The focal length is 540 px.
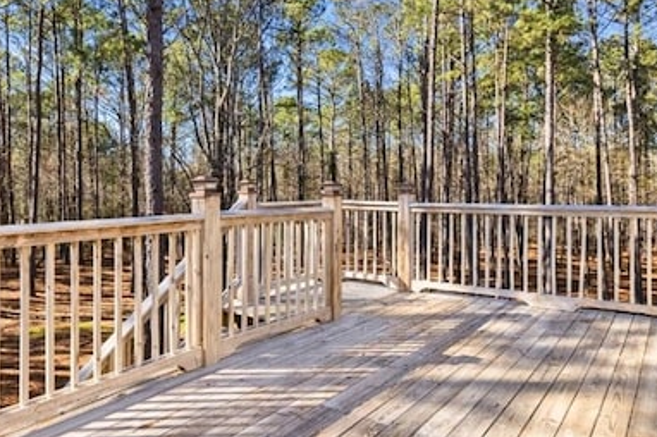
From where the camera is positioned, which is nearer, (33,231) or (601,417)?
(33,231)

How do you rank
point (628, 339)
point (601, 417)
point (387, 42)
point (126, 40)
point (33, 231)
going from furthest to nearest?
point (387, 42) > point (126, 40) > point (628, 339) > point (601, 417) > point (33, 231)

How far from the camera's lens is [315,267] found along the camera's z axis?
4518mm

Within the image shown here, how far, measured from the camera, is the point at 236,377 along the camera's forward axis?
3.18 m

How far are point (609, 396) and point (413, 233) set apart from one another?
3144mm

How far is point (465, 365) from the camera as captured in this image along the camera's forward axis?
11.3ft

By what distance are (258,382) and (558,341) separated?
2245mm

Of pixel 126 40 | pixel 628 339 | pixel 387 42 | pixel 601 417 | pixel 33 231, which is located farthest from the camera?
pixel 387 42

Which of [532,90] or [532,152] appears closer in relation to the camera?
[532,90]

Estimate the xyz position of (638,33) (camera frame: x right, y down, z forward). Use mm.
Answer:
(7023, -4221, 12659)

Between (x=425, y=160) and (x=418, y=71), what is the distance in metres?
6.11

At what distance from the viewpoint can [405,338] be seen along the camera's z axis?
4.05 meters

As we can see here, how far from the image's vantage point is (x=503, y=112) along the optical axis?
13041 millimetres

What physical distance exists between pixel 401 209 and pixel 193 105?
1086cm

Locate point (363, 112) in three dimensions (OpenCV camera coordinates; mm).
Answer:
(1199, -3729, 19060)

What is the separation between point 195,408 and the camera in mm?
2716

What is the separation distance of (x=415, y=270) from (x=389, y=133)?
14647 millimetres

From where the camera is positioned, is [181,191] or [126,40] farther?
[181,191]

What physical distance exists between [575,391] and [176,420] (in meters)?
2.09

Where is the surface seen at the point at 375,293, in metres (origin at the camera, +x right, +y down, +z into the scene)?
(0.49, 0.79, 5.89)

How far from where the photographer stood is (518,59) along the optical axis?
44.0ft

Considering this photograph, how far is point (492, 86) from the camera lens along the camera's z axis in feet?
49.6

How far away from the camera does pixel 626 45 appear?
12229 mm
